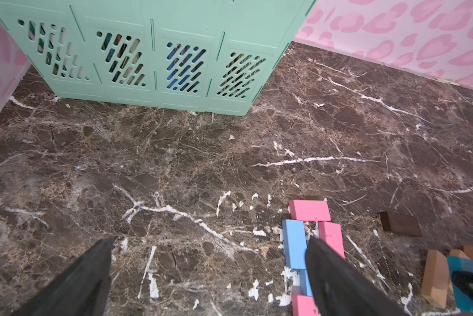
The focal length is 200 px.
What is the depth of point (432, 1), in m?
0.433
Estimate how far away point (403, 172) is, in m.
0.404
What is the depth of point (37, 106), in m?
0.323
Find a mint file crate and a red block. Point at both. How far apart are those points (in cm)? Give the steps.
Mint file crate: at (173, 31), depth ~ 23.1 cm
Red block: at (309, 211), depth ~ 31.9 cm
Gap in the image plane ~ 29.9 cm
Depth gap = 31.9 - 23.1 = 8.8 cm
Distance = sqrt(gap in the image plane**2 + depth gap**2) = sqrt(29.9**2 + 8.8**2) = 31.2 cm
